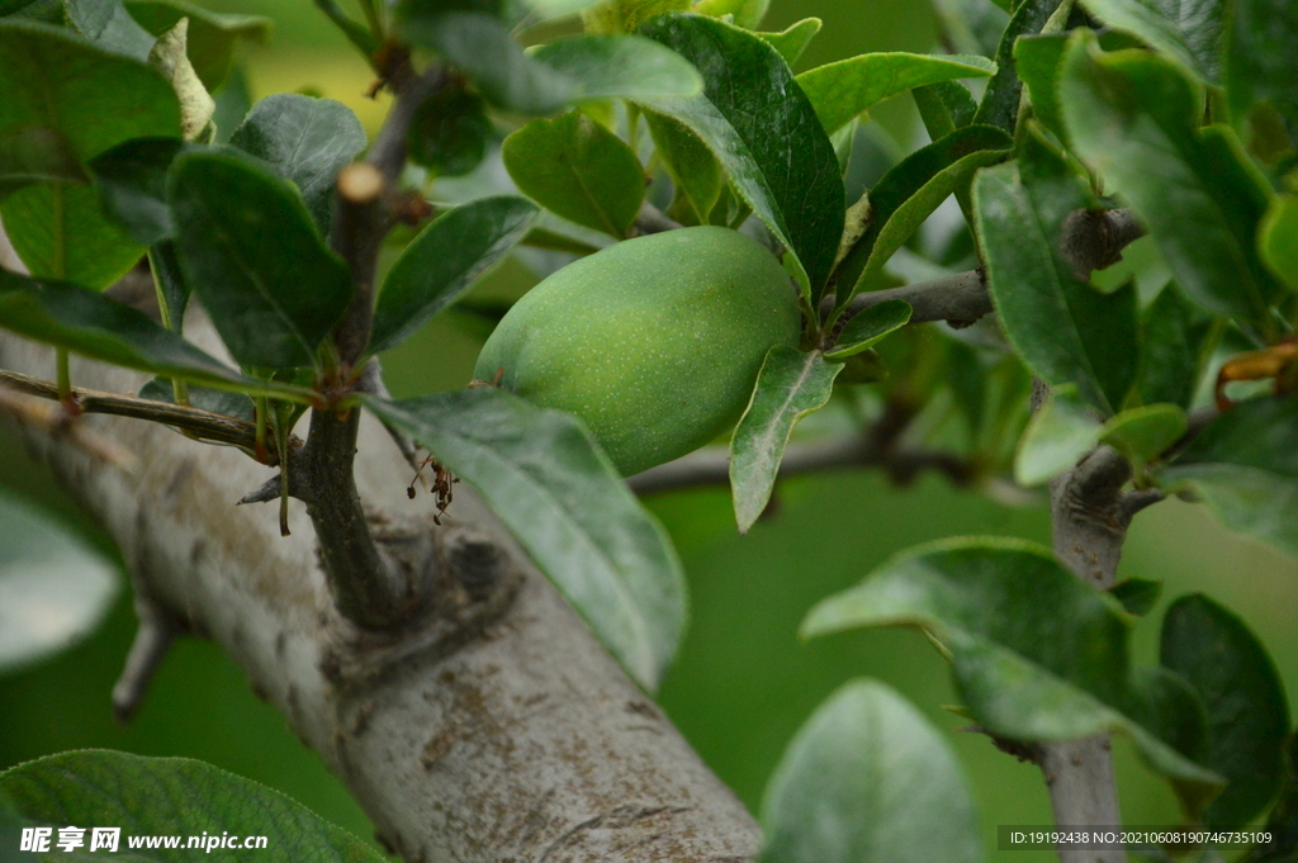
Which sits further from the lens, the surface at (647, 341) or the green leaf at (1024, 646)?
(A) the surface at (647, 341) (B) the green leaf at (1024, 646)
A
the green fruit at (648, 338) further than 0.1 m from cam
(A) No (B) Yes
B
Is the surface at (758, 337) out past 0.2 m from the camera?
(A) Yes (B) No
A
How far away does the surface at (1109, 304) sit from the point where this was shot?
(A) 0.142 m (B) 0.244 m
B
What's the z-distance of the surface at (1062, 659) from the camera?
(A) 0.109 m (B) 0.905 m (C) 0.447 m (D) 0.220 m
D
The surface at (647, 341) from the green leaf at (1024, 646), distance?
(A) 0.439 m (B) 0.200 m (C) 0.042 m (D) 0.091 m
D
